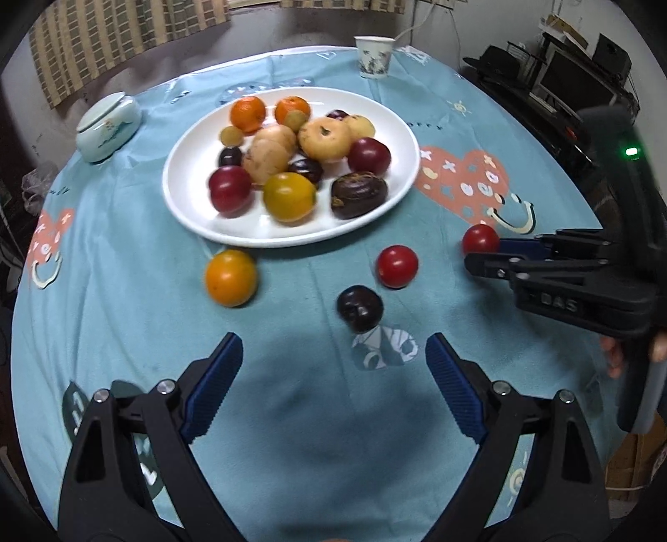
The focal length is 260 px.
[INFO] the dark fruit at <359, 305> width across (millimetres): 27
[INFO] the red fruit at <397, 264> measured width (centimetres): 3.0
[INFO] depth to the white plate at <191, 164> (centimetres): 22.8
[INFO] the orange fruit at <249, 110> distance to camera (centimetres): 23.9
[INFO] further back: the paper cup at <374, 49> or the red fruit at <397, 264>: paper cup
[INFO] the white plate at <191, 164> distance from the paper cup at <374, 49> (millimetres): 360
